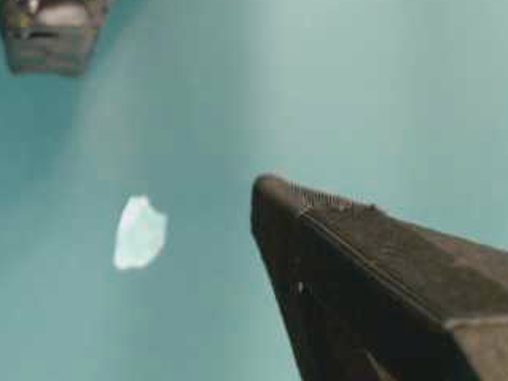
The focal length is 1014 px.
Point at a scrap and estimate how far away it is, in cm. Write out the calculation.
Pixel: (139, 231)
Opposite edges: (137, 269), (144, 195)
Apparent span = √((144 − 137)² + (269 − 195)²) = 74 px
True span ≈ 1.9 cm
Distance = focal length × true span ÷ apparent span = 1014 × 1.9 ÷ 74 = 26.0 cm
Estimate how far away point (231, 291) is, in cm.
25.7
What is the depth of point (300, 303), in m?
0.14
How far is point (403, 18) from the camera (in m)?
0.27
